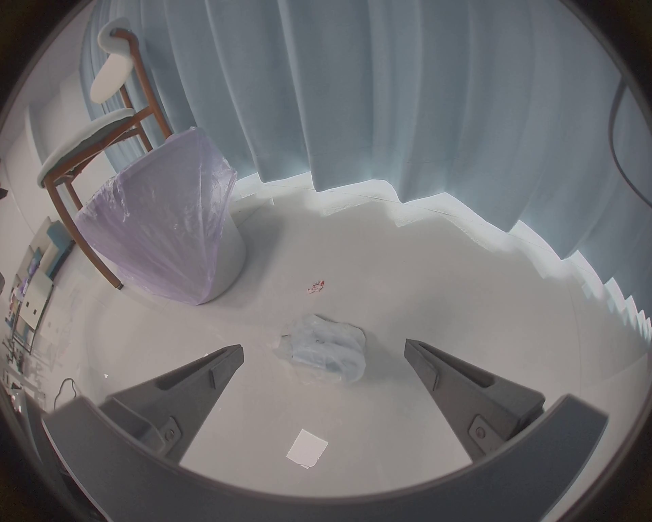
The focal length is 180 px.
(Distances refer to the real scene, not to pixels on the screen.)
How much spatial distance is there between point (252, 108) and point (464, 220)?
0.59m

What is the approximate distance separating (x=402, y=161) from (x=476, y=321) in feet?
1.04

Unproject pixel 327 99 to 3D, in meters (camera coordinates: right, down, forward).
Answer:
(0.004, -0.314, 0.268)

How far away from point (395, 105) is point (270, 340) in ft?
1.50

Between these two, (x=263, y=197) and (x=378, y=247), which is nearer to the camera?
(x=378, y=247)

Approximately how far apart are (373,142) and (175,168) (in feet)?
1.26

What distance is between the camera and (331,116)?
294 millimetres

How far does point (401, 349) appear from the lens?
0.20 meters

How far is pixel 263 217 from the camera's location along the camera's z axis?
433 mm

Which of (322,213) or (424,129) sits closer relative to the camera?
(424,129)

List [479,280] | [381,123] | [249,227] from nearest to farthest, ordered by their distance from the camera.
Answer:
[479,280], [381,123], [249,227]

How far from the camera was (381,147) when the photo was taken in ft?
1.14

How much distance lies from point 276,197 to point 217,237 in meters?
0.29

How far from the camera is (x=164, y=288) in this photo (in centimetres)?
19.8

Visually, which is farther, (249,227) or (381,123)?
(249,227)

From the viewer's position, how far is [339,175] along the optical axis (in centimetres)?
39.6

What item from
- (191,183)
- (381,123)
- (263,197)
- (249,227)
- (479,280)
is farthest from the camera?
(263,197)

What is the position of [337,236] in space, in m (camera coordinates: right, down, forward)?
(0.024, -0.051, 0.355)

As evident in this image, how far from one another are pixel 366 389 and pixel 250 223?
0.43m

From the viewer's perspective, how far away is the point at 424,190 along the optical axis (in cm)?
33.6

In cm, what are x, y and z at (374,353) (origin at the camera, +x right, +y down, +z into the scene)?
(6.3, 11.7, 20.3)

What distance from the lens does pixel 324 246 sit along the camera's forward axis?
33.9 centimetres

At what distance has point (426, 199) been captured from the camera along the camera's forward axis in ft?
1.30
